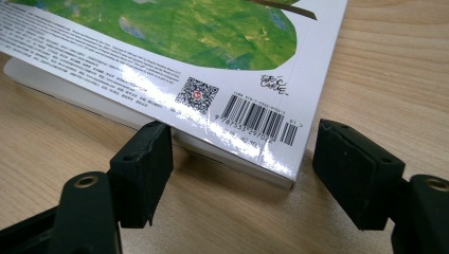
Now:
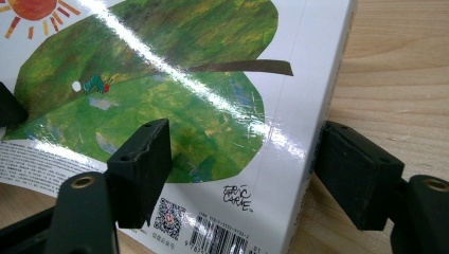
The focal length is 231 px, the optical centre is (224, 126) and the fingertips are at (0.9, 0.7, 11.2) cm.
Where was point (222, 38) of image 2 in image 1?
out of view
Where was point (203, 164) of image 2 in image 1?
[242, 57]
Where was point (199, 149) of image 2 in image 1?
[238, 47]
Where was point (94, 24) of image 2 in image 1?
out of view
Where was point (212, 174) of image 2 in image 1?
[250, 65]
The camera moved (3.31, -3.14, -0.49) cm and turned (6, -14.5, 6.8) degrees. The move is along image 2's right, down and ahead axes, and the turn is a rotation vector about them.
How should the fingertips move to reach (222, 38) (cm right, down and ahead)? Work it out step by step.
In image 1: out of view, so can't triangulate
Estimated depth ≈ 9.1 cm
Right of the camera = (x − centre x) × depth / focal length = (222 − 224) × 9.1 / 231 = -0.1 cm
Down from the camera = (y − centre y) × depth / focal length = (38 − 126) × 9.1 / 231 = -3.5 cm
From the fingertips = (right, down, depth) − fingertips = (-0.1, -3.5, 9.1) − (0.9, 0.7, 11.2) = (-1.0, -4.2, -2.1) cm
Would the fingertips close on that exact spot? no
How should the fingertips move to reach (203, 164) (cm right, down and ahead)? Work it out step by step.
In image 1: (242, 57)
Lens distortion: small
With the camera's turn undone = (242, 57) rotated by (-6, 14.5, -6.8) degrees = (295, 75)
Parallax in x = 295 − 203 = 92 px
Pixels from centre = 295 − 224 = 71 px
Depth = (focal length × move right − pixels from centre × move ahead) / parallax = (231 × 3.31 − 71 × (-0.49)) / 92 = (764.61 − (-34.79)) / 92 = 799.4 / 92 = 8.7 cm
Right of the camera = (x − centre x) × depth / focal length = (203 − 224) × 8.7 / 231 = -0.8 cm
Down from the camera = (y − centre y) × depth / focal length = (164 − 126) × 8.7 / 231 = 1.4 cm
From the fingertips = (right, down, depth) − fingertips = (-0.8, 1.4, 8.7) − (0.9, 0.7, 11.2) = (-1.7, 0.7, -2.5) cm
Would the fingertips close on that exact spot? maybe
